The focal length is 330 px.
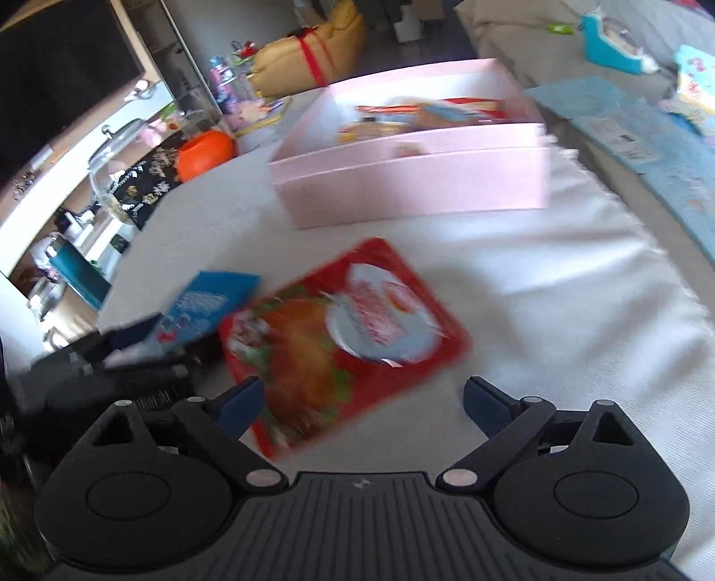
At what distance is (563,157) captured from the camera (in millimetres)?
231

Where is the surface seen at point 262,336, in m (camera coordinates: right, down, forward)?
(-0.057, 0.020, 0.183)

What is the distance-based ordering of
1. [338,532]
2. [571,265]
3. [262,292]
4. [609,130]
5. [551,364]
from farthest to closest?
[609,130] > [262,292] > [571,265] > [551,364] > [338,532]

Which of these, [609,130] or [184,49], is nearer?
[609,130]

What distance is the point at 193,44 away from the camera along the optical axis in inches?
82.56

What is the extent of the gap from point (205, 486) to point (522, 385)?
0.464 ft

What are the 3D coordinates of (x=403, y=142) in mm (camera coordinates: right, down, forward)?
(26, -101, 193)

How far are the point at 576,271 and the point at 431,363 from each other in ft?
0.344

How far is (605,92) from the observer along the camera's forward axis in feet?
1.503

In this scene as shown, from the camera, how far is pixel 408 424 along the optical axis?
15.1 centimetres

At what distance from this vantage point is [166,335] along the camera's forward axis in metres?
0.223

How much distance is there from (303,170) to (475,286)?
0.142m

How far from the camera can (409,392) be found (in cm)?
16.1

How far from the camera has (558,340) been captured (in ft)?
0.489

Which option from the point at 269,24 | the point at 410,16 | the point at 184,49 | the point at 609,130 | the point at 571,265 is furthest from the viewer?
the point at 269,24

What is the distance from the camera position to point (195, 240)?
12.90 inches

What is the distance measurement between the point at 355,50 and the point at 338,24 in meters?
0.196

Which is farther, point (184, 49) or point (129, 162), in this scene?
point (184, 49)

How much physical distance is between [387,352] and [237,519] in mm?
127

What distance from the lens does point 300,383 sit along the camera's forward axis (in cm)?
16.4

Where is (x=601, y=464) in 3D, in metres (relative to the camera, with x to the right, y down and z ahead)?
(0.048, 0.032, 0.048)

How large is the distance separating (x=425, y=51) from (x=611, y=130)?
293.4 cm

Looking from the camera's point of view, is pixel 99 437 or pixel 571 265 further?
pixel 571 265
